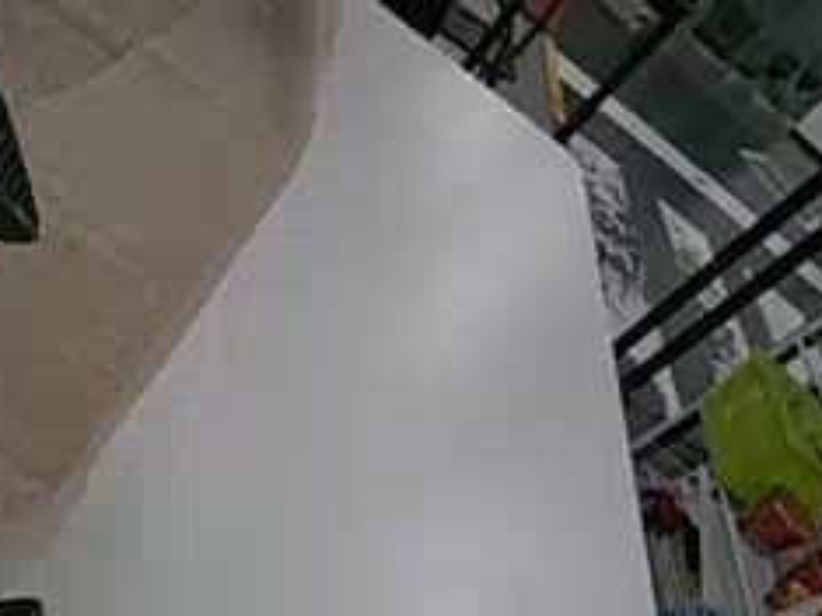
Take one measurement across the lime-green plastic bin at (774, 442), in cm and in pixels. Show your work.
Physical size ≈ 39.5 cm
Opposite edges: (732, 373), (820, 524)
Size in pixels = √((820 − 732)² + (524 − 373)²) = 175 px
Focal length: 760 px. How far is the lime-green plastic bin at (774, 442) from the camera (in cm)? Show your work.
Distance from the camera = focal length × physical size / size in pixels = 760 × 39.5 / 175 = 171.5 cm
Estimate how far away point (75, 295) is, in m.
0.36
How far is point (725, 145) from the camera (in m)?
6.68
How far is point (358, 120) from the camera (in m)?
0.67
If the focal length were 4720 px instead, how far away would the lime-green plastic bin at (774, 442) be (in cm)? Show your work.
Distance from the camera = focal length × physical size / size in pixels = 4720 × 39.5 / 175 = 1065.4 cm
